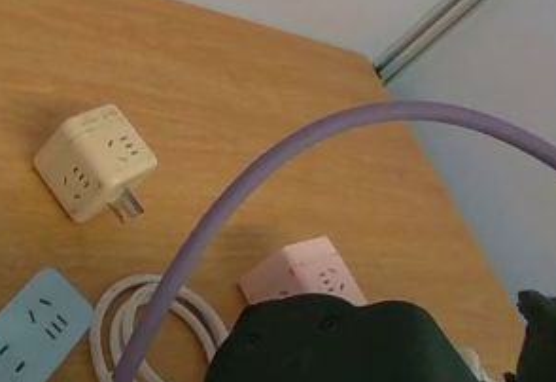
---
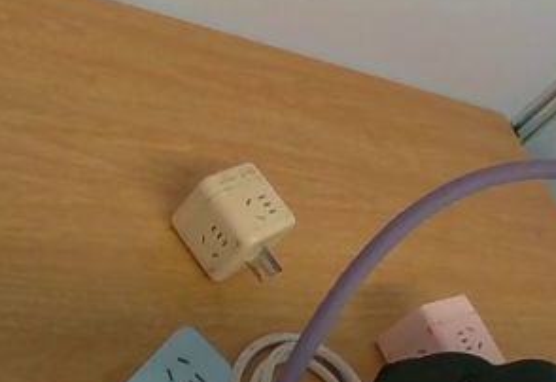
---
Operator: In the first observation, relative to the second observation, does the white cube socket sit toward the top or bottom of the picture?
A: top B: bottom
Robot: A: top
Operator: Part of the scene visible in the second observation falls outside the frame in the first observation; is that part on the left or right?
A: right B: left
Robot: B: left
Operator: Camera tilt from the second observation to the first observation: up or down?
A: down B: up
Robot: A: down
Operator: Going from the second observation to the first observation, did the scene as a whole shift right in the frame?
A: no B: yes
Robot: A: no
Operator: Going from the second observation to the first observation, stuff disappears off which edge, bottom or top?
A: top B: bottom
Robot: A: top
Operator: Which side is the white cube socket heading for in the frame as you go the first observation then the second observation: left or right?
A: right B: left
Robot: A: right
